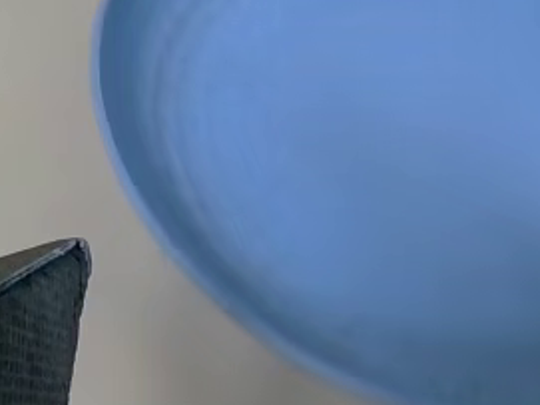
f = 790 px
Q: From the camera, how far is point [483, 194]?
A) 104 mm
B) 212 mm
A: B) 212 mm
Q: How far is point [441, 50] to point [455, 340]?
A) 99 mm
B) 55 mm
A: A) 99 mm
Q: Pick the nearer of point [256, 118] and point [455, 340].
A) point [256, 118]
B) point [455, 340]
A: B) point [455, 340]
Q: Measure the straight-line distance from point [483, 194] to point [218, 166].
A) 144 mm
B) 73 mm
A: B) 73 mm
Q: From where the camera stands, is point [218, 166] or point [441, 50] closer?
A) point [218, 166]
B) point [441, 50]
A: A) point [218, 166]
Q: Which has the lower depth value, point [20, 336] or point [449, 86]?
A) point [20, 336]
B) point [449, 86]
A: A) point [20, 336]
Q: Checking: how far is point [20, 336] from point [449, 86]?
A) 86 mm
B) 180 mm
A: B) 180 mm
